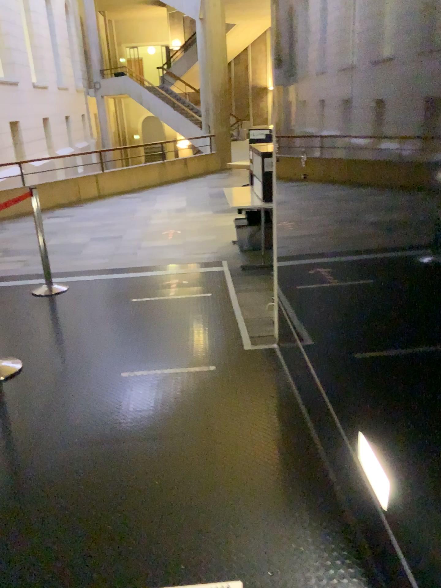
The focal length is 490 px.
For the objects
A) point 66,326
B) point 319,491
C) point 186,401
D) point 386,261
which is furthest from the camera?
point 66,326

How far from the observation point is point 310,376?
240cm

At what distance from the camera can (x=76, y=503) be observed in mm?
1965

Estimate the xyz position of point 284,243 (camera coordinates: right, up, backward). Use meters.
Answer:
(0.33, 0.23, -2.50)

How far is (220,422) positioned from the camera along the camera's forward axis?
2.48 metres

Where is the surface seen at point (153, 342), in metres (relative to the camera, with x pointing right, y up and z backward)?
(-0.47, -0.39, -3.50)

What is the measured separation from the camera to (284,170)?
7.83 ft

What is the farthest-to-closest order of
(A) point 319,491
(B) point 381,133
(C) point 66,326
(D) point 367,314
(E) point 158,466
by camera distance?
(C) point 66,326 > (E) point 158,466 > (A) point 319,491 > (D) point 367,314 > (B) point 381,133

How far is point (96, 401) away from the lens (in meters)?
2.71

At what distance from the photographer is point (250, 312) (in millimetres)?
4102

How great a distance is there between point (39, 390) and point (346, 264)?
2026 millimetres

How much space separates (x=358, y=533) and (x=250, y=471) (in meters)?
0.53

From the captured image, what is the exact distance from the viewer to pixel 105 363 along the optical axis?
10.5 ft

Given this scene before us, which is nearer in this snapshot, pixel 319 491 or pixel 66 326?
pixel 319 491

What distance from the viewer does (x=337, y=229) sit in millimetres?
1770

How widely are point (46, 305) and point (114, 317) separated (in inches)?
31.5

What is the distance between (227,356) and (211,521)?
1.47 meters

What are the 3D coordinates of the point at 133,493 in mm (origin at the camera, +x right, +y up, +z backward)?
(-354, -846, -2004)

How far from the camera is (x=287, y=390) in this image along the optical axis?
276 centimetres

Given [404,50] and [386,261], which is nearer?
[404,50]

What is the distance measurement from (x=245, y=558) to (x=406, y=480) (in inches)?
28.1

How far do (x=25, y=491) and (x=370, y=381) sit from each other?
149 cm

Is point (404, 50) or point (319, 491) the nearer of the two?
point (404, 50)
